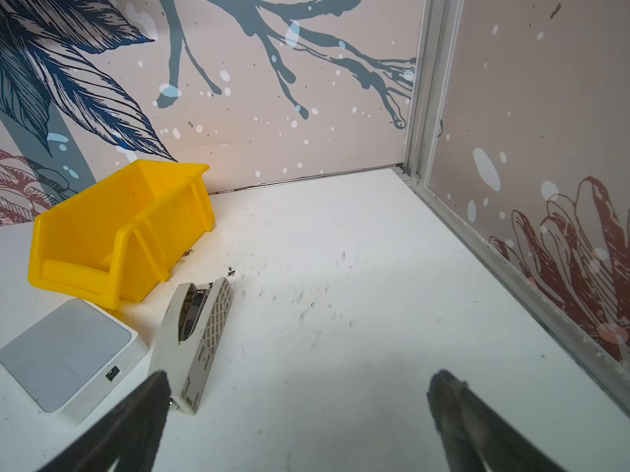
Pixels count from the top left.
What depth does the camera see the spot at x=519, y=417 at?

The spot at x=519, y=417 is at a depth of 18.4 centimetres.

Estimate the distance from the camera to the spot at x=201, y=185.

The z-distance from the camera to the spot at x=201, y=185 is 32.2 centimetres.

depth from camera for the spot at x=557, y=99

The spot at x=557, y=99 has a depth from the camera of 26.3 centimetres.

